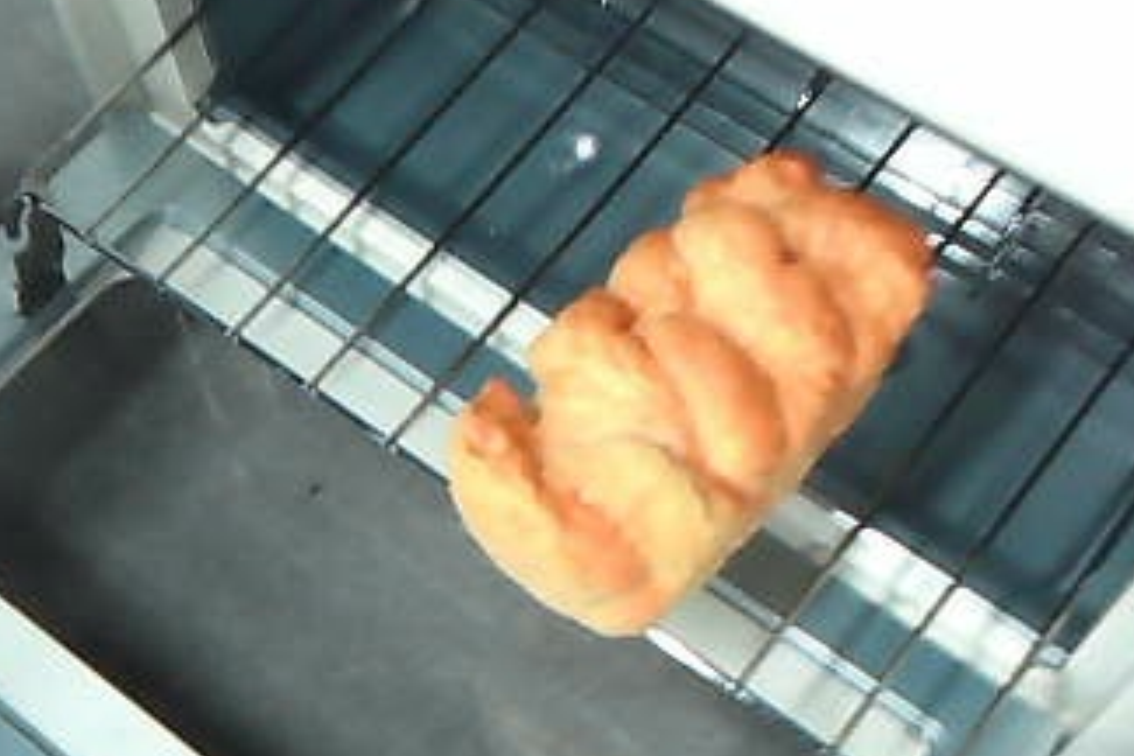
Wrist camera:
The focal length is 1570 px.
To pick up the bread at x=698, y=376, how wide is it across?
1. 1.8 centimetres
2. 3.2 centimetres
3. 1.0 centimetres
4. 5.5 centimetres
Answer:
4
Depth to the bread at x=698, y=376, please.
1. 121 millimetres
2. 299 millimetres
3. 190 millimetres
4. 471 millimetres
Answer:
2
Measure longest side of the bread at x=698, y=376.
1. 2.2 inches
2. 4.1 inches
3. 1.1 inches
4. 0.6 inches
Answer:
2
